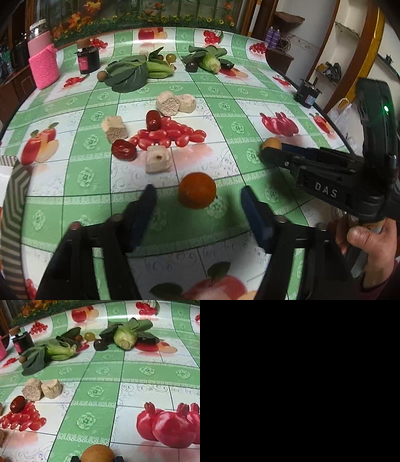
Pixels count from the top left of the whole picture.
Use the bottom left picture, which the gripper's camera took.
The point at [141, 307] and the yellow-brown fruit at [97, 459]: which is further from the camera? Return JSON.
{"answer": "point at [141, 307]"}

Ranking the point at [144, 328] and the point at [30, 435] by distance from the camera, which comes out farther? Return JSON.
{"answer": "point at [144, 328]"}

Would you say the point at [139, 358] is behind the point at [132, 348], depth-wise, from the camera's view? Return JSON.
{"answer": false}

From the camera, how far is the point at [52, 388]? (Unit: cm) Return JSON.
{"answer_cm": 19.8}

Between the point at [132, 348] and the yellow-brown fruit at [97, 459], what's the distance? (Unit: cm) Return JSON.
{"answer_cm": 24.8}

